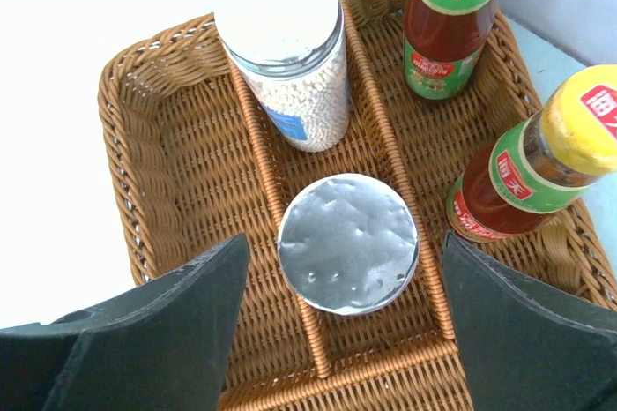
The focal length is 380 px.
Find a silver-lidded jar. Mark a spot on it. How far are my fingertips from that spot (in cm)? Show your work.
Where the fingertips would meet: pixel (343, 242), depth ≈ 14.9 cm
Silver-lidded jar: pixel (348, 243), depth ≈ 15.2 cm
Ahead = object depth − fingertip depth = 15.2 − 14.9 = 0.3 cm
Right of the fingertips ≈ 0.2 cm
Down from the fingertips ≈ 0.1 cm
Distance = √(ahead² + right² + down²) = √(0.3² + 0.2² + 0.1²) = 0.4 cm
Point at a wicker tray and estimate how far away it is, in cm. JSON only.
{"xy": [211, 175], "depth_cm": 31.5}
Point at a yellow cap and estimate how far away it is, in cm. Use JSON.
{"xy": [605, 115], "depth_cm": 11.2}
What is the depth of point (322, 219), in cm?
15.5
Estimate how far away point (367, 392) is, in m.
0.283
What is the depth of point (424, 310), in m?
0.289
